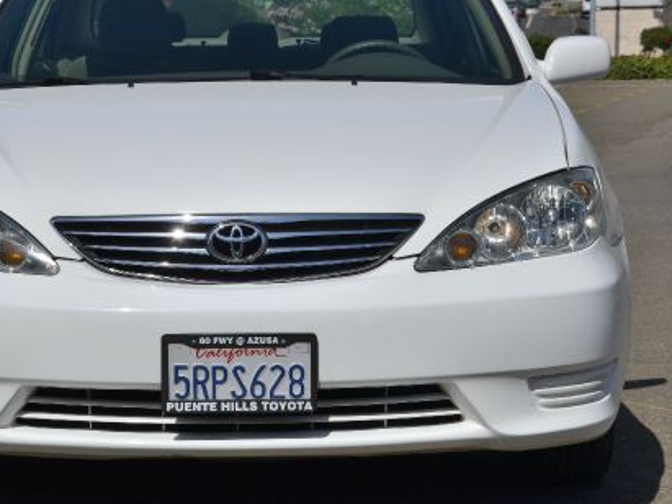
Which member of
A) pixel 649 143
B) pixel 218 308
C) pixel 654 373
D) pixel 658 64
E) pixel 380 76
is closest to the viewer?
pixel 218 308

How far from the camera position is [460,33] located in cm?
612

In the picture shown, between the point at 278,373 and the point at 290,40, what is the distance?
5.97 ft

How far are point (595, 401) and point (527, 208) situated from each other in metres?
0.52

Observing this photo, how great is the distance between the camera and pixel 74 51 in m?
6.05

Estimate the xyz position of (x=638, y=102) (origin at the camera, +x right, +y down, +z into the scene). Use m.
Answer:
(4.40, -2.18, 28.60)

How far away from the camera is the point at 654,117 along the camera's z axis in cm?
2463

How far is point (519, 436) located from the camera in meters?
4.74

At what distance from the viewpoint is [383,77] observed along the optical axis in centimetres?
568

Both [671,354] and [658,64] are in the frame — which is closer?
[671,354]

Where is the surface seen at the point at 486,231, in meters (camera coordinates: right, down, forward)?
(0.36, -0.05, 4.68)

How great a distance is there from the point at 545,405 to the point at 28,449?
1.25 metres

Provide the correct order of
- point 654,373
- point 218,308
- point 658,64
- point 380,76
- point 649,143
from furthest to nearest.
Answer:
point 658,64 → point 649,143 → point 654,373 → point 380,76 → point 218,308

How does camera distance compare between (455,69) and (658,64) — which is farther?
(658,64)

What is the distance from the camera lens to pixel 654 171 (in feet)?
53.1

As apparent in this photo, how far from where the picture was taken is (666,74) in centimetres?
3635

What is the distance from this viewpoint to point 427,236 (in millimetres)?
4600

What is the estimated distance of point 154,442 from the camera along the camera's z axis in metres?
4.58

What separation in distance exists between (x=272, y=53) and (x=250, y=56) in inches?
2.7

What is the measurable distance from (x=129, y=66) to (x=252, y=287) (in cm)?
153

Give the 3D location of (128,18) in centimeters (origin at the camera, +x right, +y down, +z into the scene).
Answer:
(-64, -72, 603)

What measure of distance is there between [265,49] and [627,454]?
1.62 m

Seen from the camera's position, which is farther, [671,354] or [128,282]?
[671,354]
